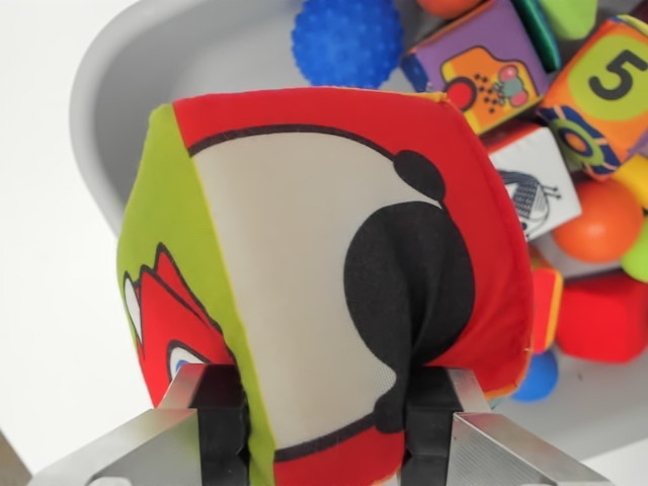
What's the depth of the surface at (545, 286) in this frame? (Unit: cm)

42.7

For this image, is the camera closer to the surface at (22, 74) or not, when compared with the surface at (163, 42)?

no

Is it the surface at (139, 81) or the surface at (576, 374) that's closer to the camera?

surface at (139, 81)

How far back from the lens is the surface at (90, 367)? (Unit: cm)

55.4

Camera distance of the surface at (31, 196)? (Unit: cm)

49.7

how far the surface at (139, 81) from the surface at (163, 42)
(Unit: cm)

3.8

